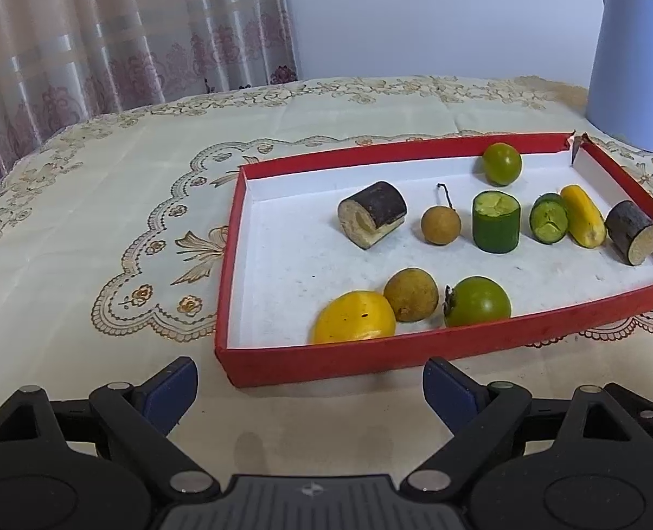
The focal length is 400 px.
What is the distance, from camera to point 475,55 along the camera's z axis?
1.05 meters

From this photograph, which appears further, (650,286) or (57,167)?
(57,167)

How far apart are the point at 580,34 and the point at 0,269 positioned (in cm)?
141.3

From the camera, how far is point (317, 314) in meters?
0.24

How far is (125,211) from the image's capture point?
1.180 feet

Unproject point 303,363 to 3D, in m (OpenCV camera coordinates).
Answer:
(-0.011, 0.047, 0.190)

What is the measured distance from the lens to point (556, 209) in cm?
25.0

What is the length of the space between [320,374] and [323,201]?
16.5 centimetres

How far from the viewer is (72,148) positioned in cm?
52.8

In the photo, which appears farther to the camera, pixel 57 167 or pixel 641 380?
pixel 57 167

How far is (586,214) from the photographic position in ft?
0.82

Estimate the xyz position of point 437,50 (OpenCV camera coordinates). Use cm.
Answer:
(34.5, -65.5, 108.5)

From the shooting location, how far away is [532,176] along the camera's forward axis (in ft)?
1.08

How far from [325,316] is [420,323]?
0.05 meters

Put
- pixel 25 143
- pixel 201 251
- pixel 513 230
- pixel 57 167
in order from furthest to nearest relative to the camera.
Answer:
pixel 25 143 > pixel 57 167 > pixel 201 251 > pixel 513 230

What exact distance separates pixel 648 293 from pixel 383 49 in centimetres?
118.1

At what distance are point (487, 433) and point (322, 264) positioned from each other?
0.20 meters

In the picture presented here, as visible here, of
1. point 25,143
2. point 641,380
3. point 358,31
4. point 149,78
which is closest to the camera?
point 641,380

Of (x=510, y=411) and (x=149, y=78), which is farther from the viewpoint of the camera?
(x=149, y=78)

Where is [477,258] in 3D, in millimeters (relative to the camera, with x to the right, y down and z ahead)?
(101, -5, 261)

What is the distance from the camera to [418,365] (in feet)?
0.66

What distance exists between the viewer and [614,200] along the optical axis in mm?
285

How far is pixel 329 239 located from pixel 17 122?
32.56 inches
